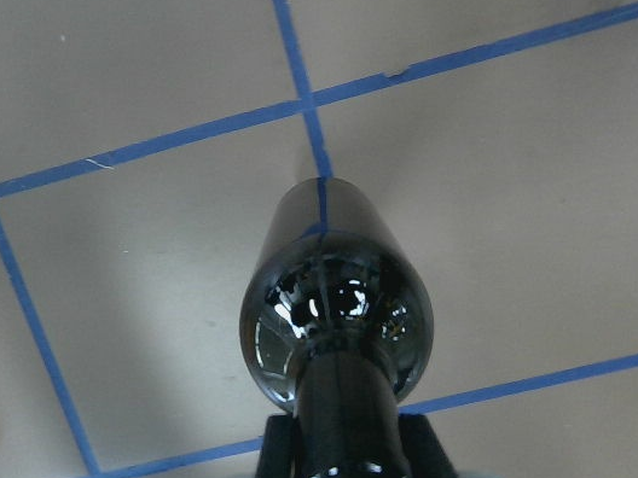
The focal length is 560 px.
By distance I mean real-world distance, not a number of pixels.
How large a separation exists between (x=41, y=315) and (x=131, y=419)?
0.345 ft

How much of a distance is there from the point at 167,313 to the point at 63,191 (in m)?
0.114

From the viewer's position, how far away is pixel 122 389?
42.9 cm

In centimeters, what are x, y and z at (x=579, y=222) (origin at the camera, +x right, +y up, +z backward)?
(17.9, 1.1, -39.1)

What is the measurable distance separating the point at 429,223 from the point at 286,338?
0.226 meters

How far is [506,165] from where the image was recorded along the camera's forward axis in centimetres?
38.3

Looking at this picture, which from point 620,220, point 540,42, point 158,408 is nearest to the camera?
point 540,42

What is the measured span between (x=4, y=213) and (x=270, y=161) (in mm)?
197

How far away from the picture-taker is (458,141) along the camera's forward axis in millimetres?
380

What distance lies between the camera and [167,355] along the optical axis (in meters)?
0.421

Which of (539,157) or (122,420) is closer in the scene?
(539,157)

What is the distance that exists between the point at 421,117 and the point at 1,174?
29.5 cm

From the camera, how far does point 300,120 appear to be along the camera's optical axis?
379 mm

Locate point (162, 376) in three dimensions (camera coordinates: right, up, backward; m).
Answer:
(-0.119, -0.105, -0.425)

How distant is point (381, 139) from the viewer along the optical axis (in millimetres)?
381

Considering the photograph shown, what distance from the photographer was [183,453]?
440 millimetres

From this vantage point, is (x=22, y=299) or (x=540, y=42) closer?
(x=540, y=42)

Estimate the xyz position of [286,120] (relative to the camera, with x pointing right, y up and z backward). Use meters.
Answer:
(-0.022, 0.080, -0.379)

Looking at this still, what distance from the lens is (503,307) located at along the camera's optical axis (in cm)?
40.6

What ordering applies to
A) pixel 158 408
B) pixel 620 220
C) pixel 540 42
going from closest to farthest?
pixel 540 42, pixel 620 220, pixel 158 408

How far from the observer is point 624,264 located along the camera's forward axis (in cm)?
39.7

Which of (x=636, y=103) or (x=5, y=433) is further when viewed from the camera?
(x=5, y=433)

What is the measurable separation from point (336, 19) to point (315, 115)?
0.062 m
